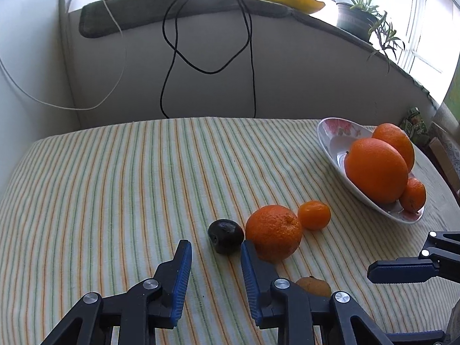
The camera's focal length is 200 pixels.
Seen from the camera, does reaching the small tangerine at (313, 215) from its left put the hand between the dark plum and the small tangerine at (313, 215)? Yes.
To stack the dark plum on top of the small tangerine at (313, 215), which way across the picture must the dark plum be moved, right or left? Right.
